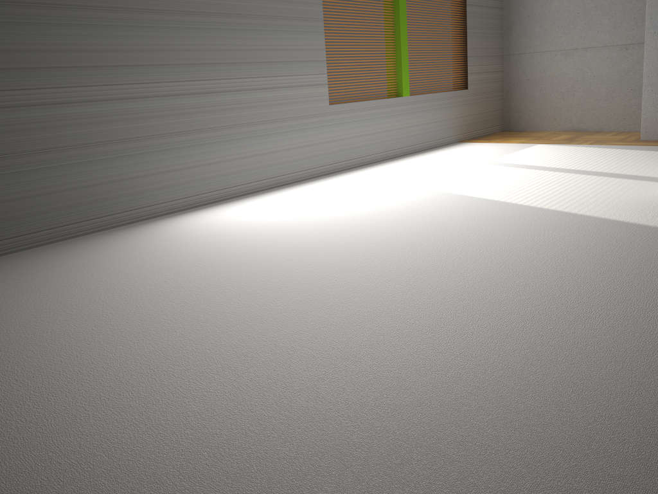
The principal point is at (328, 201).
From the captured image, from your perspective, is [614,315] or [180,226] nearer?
[614,315]

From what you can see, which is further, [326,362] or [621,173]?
[621,173]

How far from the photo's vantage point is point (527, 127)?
8181 mm

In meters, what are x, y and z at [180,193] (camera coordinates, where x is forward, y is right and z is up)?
(4.30, -1.12, 0.06)

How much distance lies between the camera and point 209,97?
14.5ft

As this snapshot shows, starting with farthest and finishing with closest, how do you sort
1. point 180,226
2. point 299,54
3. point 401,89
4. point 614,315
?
point 401,89 → point 299,54 → point 180,226 → point 614,315

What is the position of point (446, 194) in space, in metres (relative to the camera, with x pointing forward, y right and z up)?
(4.26, 0.88, 0.05)

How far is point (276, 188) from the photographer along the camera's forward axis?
16.4 feet

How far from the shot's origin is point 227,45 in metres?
4.51

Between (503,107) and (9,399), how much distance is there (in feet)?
25.5

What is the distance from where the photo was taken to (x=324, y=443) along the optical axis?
1.42m

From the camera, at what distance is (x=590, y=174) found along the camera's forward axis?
15.2ft

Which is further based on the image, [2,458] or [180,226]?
[180,226]

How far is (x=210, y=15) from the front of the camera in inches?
172

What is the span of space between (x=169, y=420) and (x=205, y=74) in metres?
3.26

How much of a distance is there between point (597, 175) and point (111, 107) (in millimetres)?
3723

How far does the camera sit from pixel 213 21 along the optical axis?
4.39 metres

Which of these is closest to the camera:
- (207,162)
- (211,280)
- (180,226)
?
(211,280)

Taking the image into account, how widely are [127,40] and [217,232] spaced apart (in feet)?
4.86

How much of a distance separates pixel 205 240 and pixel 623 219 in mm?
2444

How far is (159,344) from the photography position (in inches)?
80.6

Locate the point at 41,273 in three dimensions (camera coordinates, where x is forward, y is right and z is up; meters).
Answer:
(3.00, -1.52, -0.38)

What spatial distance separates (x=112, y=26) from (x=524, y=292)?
3097 millimetres
